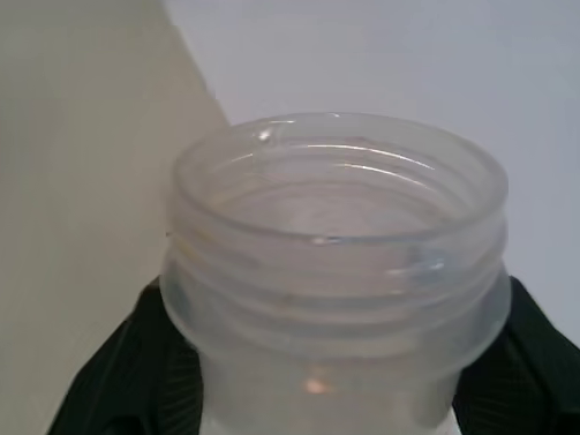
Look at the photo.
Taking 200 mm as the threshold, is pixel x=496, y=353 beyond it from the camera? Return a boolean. false
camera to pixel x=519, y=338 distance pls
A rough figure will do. 68 mm
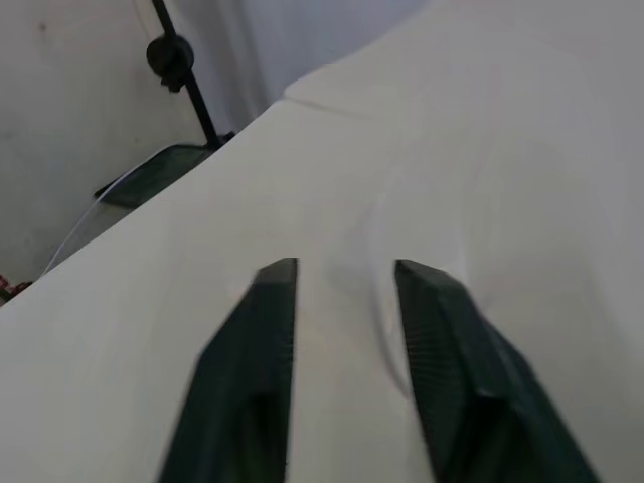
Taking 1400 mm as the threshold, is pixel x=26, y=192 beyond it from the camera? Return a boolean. false
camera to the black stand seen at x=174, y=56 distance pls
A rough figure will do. 829 mm
